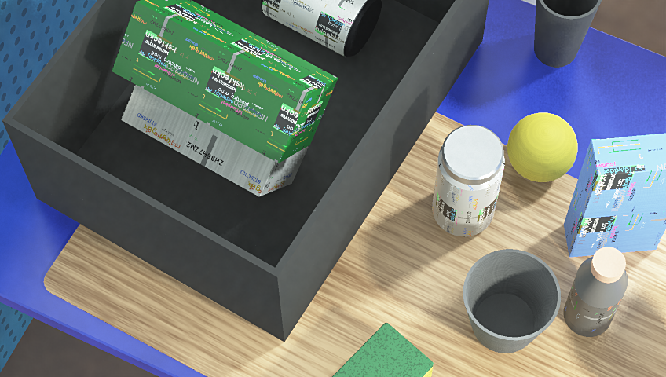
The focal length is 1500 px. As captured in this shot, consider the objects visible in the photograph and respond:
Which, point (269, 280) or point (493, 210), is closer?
point (269, 280)

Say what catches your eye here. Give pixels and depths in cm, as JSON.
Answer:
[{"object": "box", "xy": [225, 75], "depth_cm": 139.0}, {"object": "ball", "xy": [542, 147], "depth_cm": 147.9}]

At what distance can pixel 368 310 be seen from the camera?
4.849 ft

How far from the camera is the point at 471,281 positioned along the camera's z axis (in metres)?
1.423

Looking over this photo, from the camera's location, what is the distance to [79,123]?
152.2 cm

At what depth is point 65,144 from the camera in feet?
4.975

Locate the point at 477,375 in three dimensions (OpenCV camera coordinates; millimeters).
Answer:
(140, 180, 1449)

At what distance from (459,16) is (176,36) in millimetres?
276

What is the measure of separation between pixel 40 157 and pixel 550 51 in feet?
1.767

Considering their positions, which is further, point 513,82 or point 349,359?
point 513,82

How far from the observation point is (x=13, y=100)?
180.8 cm

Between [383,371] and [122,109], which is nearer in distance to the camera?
[383,371]

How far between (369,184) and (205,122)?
0.173 m

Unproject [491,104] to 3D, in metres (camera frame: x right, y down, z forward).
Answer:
(0.167, -0.089, 1.578)

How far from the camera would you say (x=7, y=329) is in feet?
6.871

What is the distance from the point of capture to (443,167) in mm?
1414

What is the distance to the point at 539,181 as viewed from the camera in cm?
151.0

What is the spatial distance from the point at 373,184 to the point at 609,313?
26.0 centimetres
